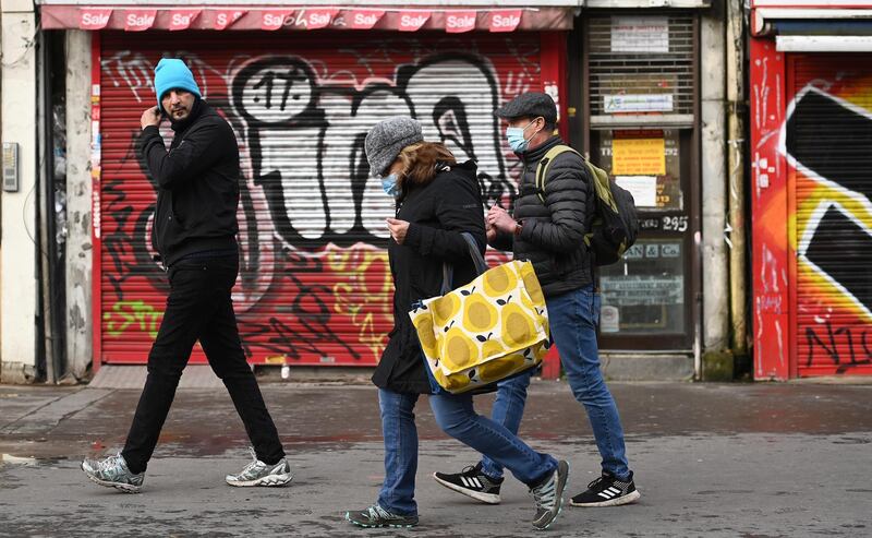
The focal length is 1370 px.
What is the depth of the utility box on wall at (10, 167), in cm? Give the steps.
Edges: (11, 142), (10, 192)
Physical size ≈ 39.5 cm
Size in pixels = √((11 − 10)² + (192 − 142)²) = 50 px
Distance from the camera = focal length × physical size / size in pixels = 1370 × 39.5 / 50 = 1082.3 cm
